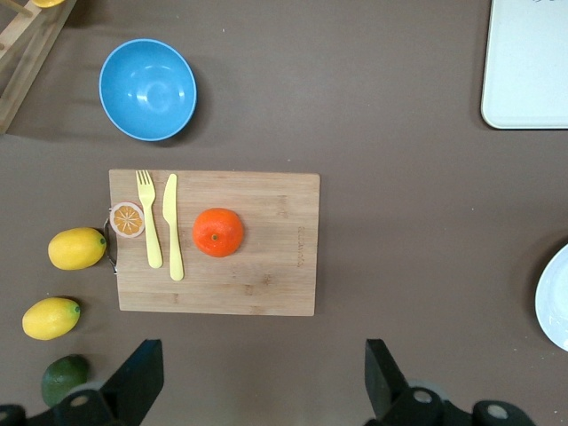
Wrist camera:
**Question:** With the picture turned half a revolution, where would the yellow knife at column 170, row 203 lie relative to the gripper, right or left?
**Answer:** Right.

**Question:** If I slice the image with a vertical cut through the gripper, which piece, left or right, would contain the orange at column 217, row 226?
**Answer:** Left.

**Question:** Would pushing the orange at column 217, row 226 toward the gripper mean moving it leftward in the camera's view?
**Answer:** No.

